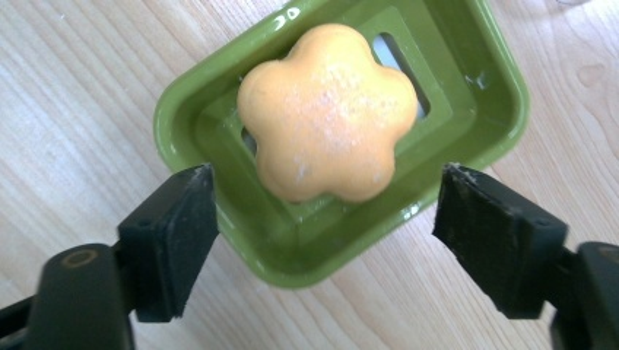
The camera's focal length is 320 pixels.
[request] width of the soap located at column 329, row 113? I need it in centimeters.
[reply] 5.2 cm
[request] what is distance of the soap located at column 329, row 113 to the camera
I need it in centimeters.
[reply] 8.4 cm
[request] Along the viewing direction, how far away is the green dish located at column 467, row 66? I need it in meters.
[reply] 0.121 m
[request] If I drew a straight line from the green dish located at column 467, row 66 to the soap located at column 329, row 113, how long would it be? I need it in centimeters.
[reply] 7.1 cm
